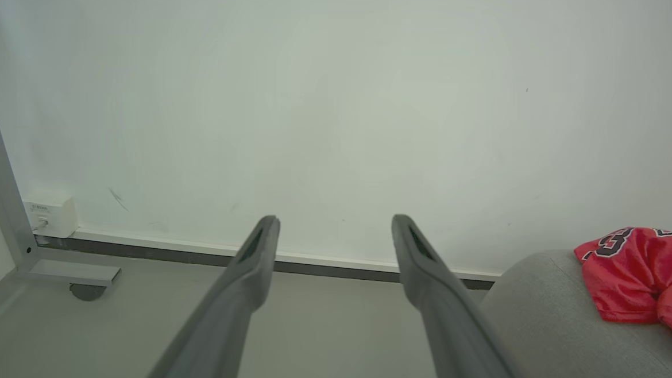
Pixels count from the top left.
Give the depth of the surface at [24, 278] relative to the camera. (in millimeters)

529 mm

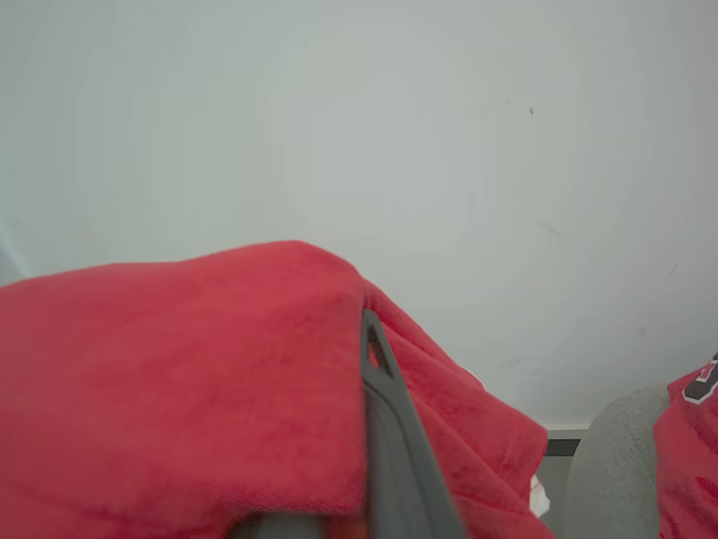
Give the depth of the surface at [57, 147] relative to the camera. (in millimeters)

641 mm

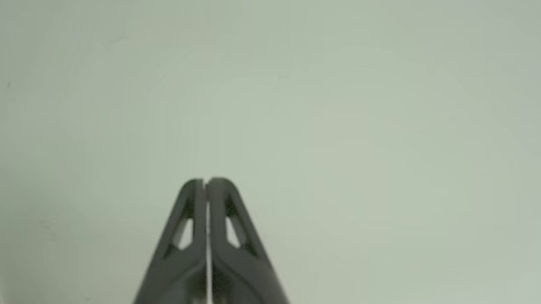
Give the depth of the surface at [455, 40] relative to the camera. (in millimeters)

647 mm

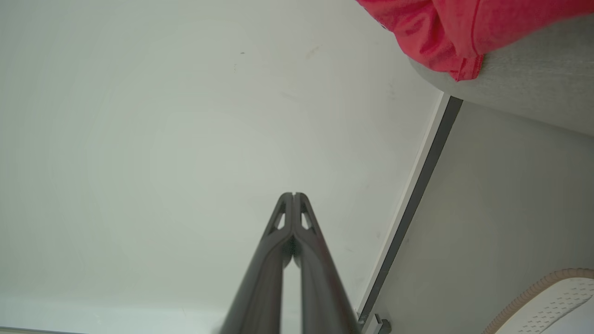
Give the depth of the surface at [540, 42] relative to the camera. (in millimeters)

145 mm

